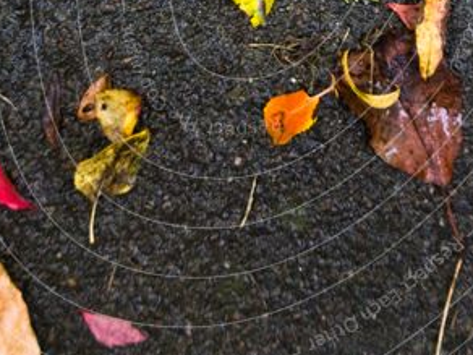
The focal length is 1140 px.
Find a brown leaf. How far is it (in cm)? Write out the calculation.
Position in the image: (415, 111)
Endpoints: (374, 44), (449, 183)
Size in pixels = √((449 - 374)² + (183 - 44)²) = 158 px
Actual size ≈ 8.8 cm
Distance from the camera = focal length × actual size / size in pixels = 1140 × 8.8 / 158 = 63.5 cm
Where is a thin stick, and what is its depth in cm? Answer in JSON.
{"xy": [443, 329], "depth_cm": 63.3}
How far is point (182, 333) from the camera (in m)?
0.627
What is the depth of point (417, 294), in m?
0.633
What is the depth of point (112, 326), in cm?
62.4
